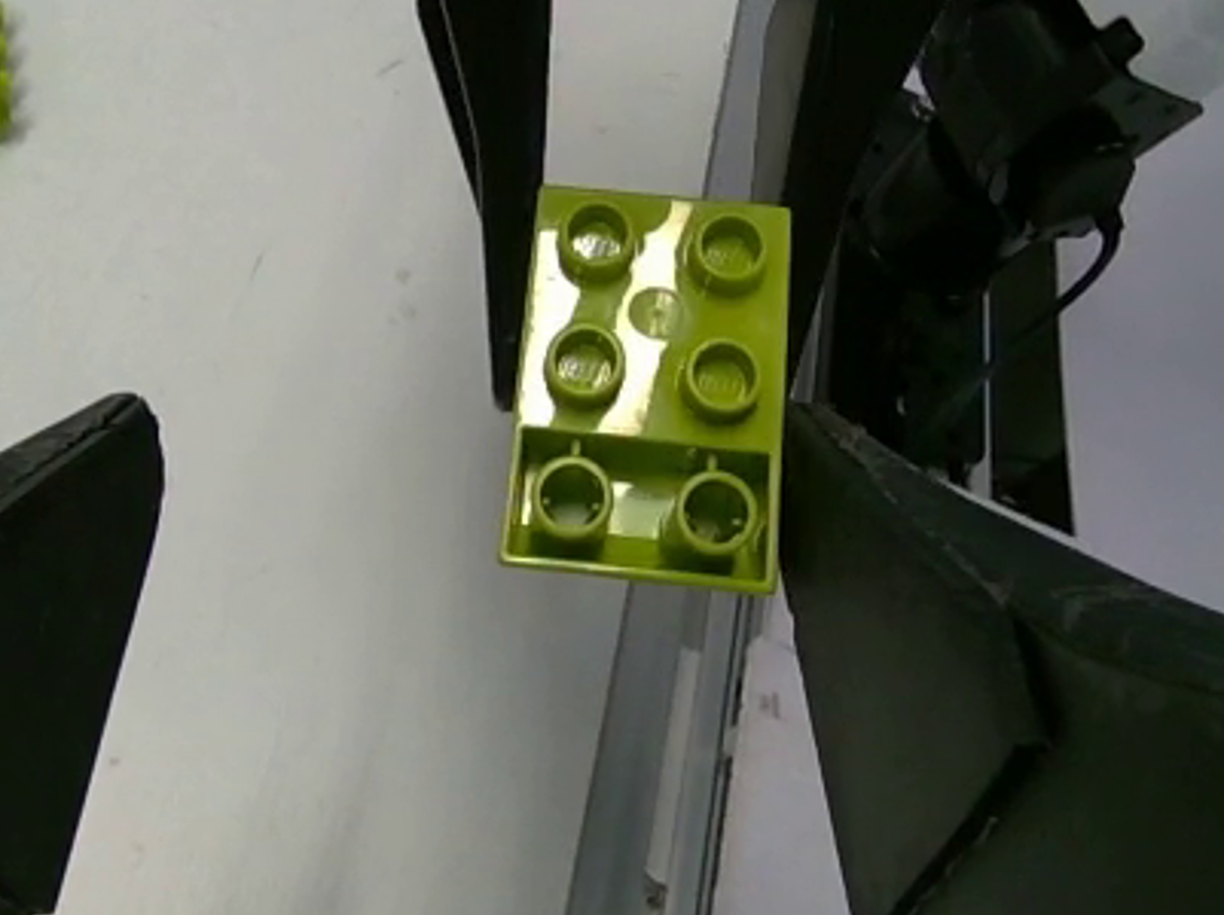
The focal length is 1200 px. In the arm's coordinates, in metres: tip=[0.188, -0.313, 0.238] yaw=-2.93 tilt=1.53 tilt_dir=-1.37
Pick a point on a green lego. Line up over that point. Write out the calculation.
Green lego: at (657, 312)
Spot straight below the gripper: (236, 833)
Error right in the image ≈ 0.020 m
Error up in the image ≈ 0.009 m
Image right, in the arm's axes = (cos(yaw), sin(yaw)) = (cos(-2.93), sin(-2.93)) = (-0.978, -0.210)
Image up, in the arm's axes = (-sin(yaw), cos(yaw)) = (0.210, -0.978)
Move = error right * image right + error up * image up = 0.020 * (-0.978, -0.210) + 0.009 * (0.210, -0.978) = (-0.018, -0.013) m
Goal = tip + move = (0.188, -0.313) + (-0.018, -0.013) = (0.170, -0.326) m
Length of the move = sqrt((-0.018)^2 + (-0.013)^2) = 0.022 m
Lined up already (within 0.02 m)? 0.022 >= 0.02, so no
